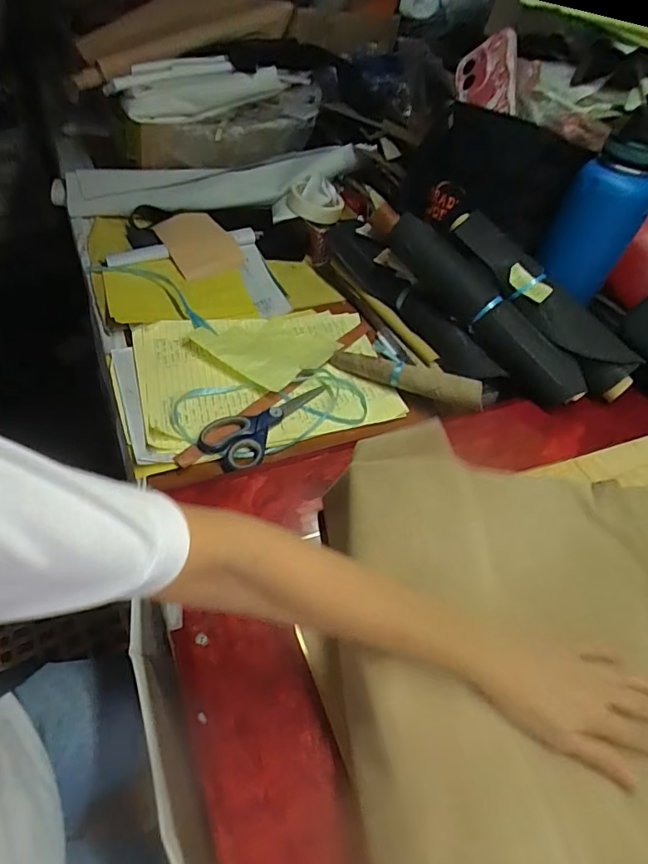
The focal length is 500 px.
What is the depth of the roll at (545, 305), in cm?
62.4
